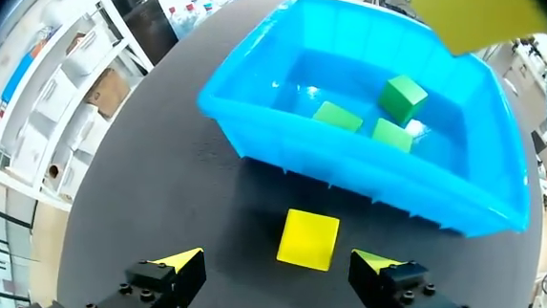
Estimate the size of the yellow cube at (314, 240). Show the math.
Actual size: about 2.9 cm
Edge pixels: (282, 234), (333, 245)
Size in pixels = sqrt((333 - 282)^2 + (245 - 234)^2) = 52 px
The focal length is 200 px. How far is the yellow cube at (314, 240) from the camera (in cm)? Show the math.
Depth = focal length * actual size / size in pixels = 200 * 2.9 / 52 = 11.2 cm
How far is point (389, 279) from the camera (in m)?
0.061
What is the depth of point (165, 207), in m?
0.155
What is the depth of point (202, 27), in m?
0.260
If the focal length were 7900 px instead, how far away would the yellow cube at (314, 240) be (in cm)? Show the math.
Depth = focal length * actual size / size in pixels = 7900 * 2.9 / 52 = 440.6 cm
